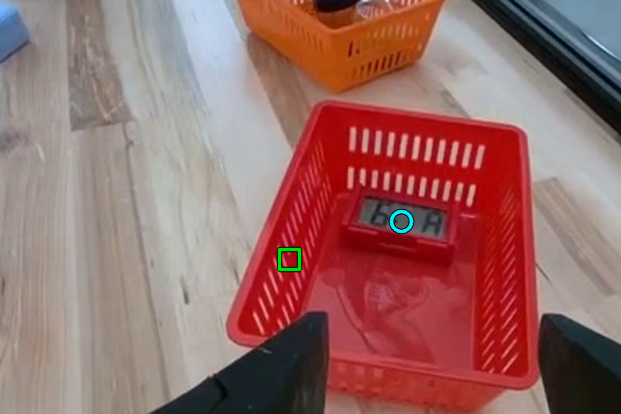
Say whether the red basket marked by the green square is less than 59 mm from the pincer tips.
no
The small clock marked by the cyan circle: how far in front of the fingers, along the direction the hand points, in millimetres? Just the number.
181
